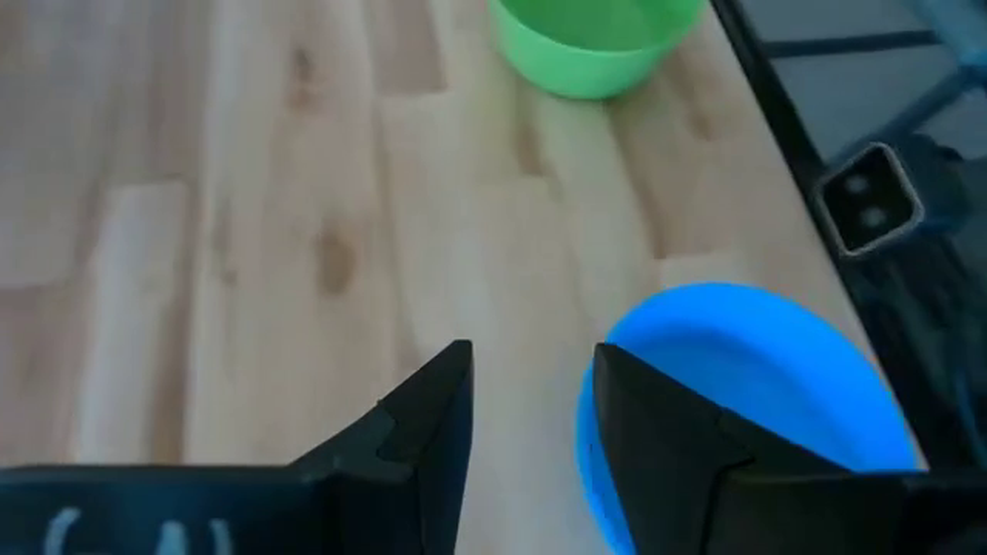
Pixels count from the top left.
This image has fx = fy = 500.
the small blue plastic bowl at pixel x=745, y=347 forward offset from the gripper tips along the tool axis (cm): 10.1
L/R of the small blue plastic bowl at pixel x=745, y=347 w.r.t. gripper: right
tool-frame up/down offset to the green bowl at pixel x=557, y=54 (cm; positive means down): -7.8
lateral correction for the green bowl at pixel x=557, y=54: right
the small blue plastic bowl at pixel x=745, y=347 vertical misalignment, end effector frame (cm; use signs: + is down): 4.6
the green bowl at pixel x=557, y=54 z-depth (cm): 24.7
